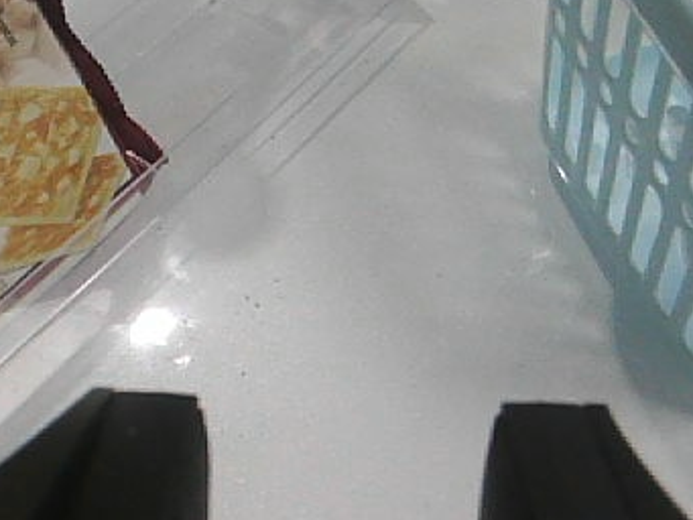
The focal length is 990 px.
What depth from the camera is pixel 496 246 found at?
42.5cm

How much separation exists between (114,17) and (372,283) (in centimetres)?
20.6

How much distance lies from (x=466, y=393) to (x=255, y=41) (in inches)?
8.42

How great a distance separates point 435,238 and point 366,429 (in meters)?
0.093

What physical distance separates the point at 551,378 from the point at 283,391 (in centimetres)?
10.5

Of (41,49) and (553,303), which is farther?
(553,303)

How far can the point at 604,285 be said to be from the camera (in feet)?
1.361

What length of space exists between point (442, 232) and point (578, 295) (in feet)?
0.208

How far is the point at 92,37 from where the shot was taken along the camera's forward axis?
0.499 m

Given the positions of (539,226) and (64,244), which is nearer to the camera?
(64,244)

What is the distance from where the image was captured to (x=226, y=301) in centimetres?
41.3

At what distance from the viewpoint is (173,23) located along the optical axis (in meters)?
0.503

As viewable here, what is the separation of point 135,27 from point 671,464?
32.5 centimetres

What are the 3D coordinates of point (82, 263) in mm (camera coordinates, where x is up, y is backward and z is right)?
(-1, -421, -111)

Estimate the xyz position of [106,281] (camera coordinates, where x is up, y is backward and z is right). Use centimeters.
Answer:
(-0.9, -41.9, -10.0)

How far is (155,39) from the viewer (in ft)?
1.631

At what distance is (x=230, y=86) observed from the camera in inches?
18.87

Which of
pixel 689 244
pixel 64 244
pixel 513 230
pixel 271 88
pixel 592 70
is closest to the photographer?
pixel 689 244

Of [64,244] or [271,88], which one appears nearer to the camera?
[64,244]

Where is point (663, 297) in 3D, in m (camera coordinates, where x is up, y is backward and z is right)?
(-0.014, -0.370, 0.117)

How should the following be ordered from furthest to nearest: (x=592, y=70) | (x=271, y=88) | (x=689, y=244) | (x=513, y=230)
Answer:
(x=271, y=88) > (x=513, y=230) > (x=592, y=70) > (x=689, y=244)

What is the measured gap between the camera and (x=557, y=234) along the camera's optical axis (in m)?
0.429

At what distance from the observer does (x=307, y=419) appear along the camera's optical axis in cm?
38.3
